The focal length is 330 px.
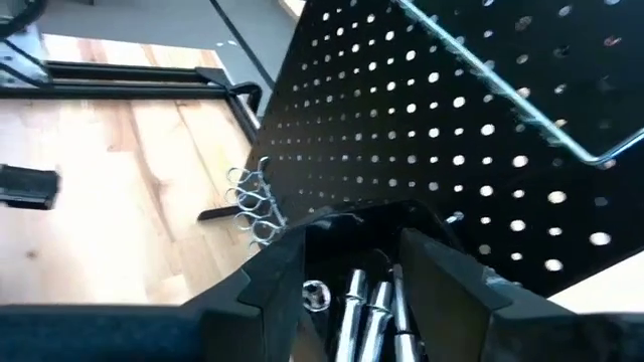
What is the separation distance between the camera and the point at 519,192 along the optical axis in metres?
0.18

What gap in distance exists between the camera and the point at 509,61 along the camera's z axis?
17.5 cm

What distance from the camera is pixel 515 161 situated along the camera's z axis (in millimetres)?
178

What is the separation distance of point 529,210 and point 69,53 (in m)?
0.73

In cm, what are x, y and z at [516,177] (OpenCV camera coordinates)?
(10.7, -0.3, 17.8)

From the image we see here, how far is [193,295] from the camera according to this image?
0.39 meters

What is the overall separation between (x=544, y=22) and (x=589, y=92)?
0.04 metres

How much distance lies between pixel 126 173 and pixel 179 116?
0.526 feet

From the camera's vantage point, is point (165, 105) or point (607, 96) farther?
point (165, 105)

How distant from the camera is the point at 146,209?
0.44 meters

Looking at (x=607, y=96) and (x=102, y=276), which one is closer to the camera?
(x=607, y=96)

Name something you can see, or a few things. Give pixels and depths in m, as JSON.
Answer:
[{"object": "hooks", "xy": [252, 205], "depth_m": 0.420}, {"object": "small black bin", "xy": [382, 272], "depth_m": 0.213}]

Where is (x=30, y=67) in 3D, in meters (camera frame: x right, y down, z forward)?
(-0.432, -0.170, 0.477)

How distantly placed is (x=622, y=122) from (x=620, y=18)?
4.5cm

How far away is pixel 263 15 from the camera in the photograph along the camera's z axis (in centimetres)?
298.1

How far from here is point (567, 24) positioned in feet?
0.51

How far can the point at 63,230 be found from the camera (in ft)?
1.24
